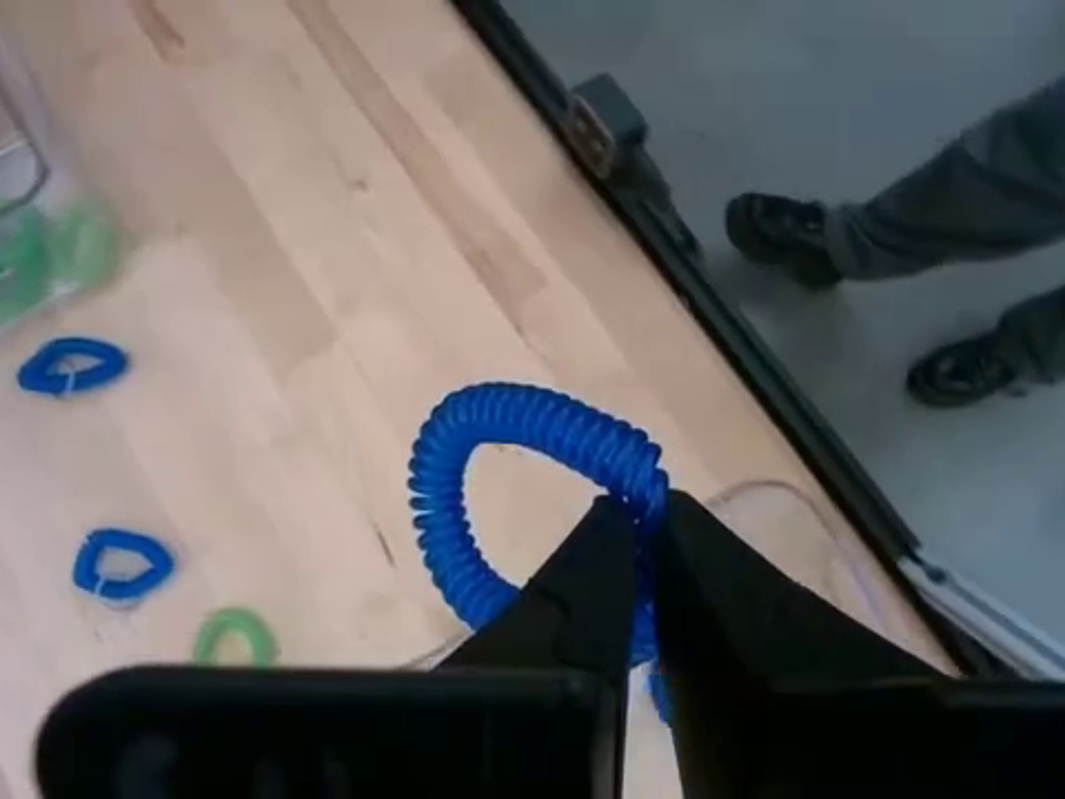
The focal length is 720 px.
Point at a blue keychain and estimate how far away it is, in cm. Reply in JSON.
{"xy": [43, 378], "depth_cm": 44.1}
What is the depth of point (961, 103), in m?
1.52
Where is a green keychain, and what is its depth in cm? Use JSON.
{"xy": [234, 620], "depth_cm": 41.1}
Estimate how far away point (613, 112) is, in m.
0.43
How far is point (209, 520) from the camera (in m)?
0.42
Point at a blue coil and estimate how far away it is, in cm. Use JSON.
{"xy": [531, 418], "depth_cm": 11.2}
